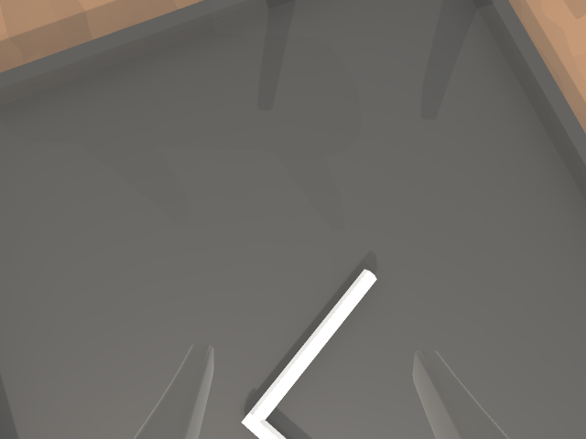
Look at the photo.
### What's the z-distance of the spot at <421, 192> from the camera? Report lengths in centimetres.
22 centimetres

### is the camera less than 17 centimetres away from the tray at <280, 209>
nope

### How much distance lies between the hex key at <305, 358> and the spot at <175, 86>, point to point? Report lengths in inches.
5 inches

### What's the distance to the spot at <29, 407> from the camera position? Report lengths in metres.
0.20 metres

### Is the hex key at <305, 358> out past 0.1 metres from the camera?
yep

